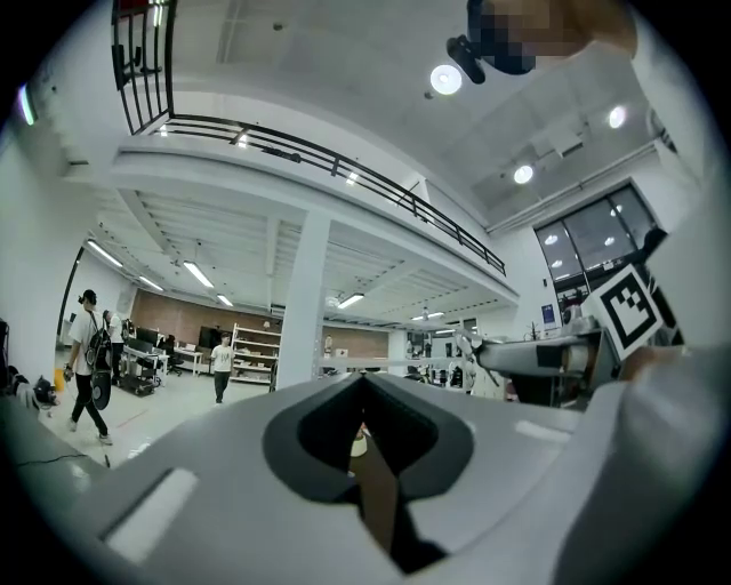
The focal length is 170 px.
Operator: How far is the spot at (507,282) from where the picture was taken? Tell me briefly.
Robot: About 317 centimetres from the camera.
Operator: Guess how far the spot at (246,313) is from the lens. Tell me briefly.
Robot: 477 centimetres from the camera.
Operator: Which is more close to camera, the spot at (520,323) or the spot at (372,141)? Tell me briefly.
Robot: That's the spot at (372,141).
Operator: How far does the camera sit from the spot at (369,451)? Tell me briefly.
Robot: About 63 centimetres from the camera.
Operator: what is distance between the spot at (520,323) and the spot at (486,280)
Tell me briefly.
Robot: About 230 centimetres apart.
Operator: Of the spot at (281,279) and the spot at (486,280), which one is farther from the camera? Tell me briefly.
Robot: The spot at (281,279) is further.
